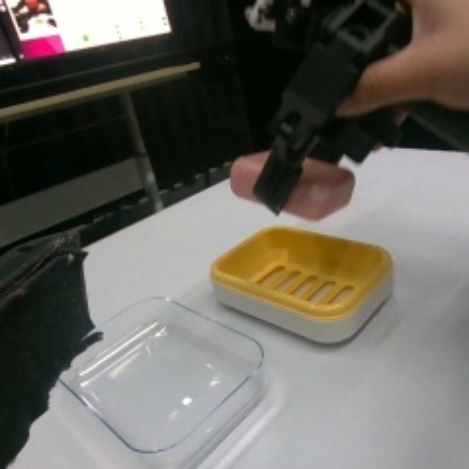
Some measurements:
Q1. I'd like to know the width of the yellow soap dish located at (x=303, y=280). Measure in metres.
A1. 0.14 m

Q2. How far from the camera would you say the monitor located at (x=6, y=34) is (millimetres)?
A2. 1500 mm

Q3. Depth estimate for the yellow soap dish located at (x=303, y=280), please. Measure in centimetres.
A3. 35 cm

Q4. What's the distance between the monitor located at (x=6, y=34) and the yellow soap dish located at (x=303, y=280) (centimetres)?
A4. 165 cm

